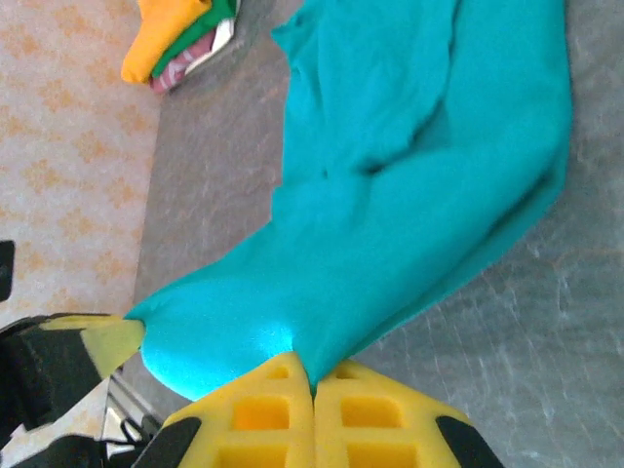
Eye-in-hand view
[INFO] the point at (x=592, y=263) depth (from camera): 17 cm
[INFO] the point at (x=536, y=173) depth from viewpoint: 17 cm
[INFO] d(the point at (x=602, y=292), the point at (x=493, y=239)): 5 cm
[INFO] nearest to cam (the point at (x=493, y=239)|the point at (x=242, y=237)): The point at (x=493, y=239)
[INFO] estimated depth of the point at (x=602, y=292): 17 cm
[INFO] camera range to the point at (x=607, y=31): 18 cm
